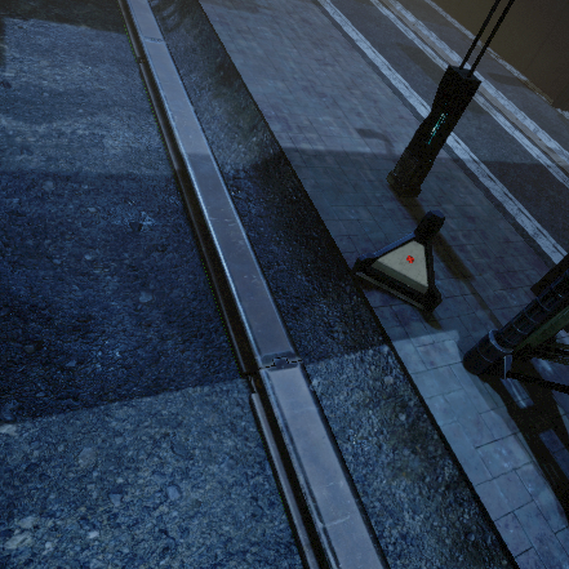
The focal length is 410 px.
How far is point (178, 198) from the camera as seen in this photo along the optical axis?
8835 mm

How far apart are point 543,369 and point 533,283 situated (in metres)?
2.32

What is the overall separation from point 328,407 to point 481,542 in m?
2.65

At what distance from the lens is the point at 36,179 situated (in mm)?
8102

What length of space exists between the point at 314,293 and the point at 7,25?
11.0 metres

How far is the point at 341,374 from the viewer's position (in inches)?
256

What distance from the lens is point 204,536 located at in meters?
4.80

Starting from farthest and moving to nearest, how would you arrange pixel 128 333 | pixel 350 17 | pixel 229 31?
pixel 350 17 > pixel 229 31 > pixel 128 333

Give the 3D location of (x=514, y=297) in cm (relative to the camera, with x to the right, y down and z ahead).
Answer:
(448, 28, 784)

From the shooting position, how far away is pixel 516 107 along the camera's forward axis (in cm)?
1579

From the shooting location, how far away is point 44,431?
5171 millimetres

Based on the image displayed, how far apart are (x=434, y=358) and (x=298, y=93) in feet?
26.3

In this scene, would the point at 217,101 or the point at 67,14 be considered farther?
the point at 67,14

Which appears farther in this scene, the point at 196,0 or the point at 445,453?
the point at 196,0

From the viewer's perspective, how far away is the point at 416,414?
5.71 meters

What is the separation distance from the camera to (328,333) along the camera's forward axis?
22.8 ft

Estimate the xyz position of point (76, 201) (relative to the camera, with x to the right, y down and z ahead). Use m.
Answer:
(-3.82, -1.48, 7.99)

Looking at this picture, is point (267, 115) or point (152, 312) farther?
point (267, 115)

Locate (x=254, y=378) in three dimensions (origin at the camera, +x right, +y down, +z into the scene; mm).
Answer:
(-445, 1465, 6238)

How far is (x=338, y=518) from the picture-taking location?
15.2 feet

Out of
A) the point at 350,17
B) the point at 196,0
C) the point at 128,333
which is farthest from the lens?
the point at 350,17

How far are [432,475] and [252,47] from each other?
1190cm

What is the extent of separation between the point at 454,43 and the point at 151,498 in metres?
21.8
